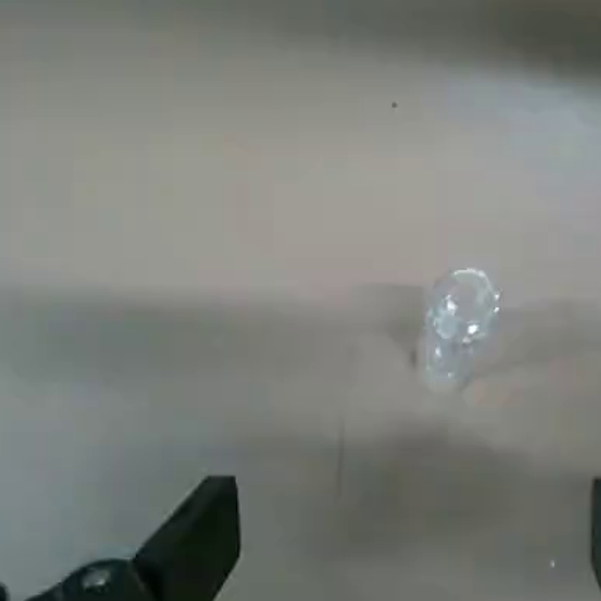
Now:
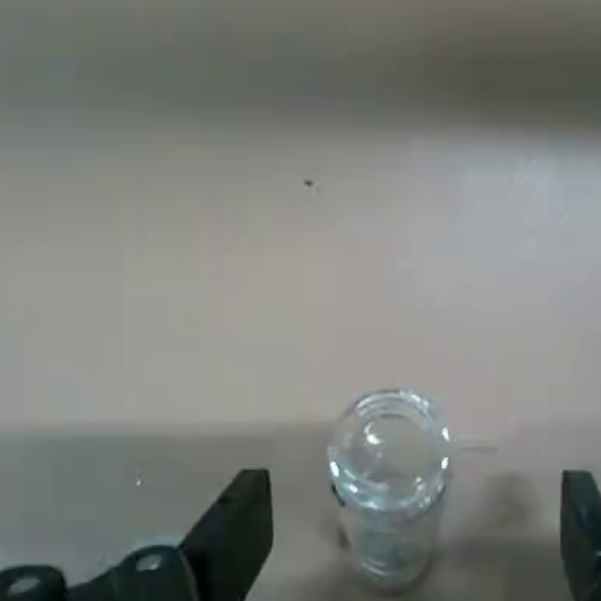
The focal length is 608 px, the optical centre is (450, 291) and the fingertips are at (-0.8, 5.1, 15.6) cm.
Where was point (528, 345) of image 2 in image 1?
[551, 246]
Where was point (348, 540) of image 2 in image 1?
[417, 358]
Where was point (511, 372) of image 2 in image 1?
[537, 264]
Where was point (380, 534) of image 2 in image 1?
[442, 354]
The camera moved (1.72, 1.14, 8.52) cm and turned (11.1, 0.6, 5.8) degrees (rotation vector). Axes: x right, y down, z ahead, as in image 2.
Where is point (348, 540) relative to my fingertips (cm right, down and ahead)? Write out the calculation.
Match in image 1: (417, 358)
Lens distortion: small
Corrected for the turn = (417, 358) rotated by (-11.1, -0.6, -5.8) degrees = (422, 485)
Disparity in x = 422 - 348 = 74 px
Pixels from centre = 422 - 450 = -28 px
Depth = (focal length * move right - pixels from centre * move ahead) / disparity = (608 * 1.72 - (-28) * 8.52) / 74 = (1045.76 - (-238.56)) / 74 = 1284.32 / 74 = 17.4 cm
Right of the camera = (x - centre x) * depth / focal length = (348 - 450) * 17.4 / 608 = -2.9 cm
Down from the camera = (y - centre y) * depth / focal length = (540 - 291) * 17.4 / 608 = 7.1 cm
Offset = (right, down, depth) - fingertips = (-2.9, 7.1, 17.4) - (-0.8, 5.1, 15.6) = (-2.1, 2.0, 1.8) cm
Between the fingers? no
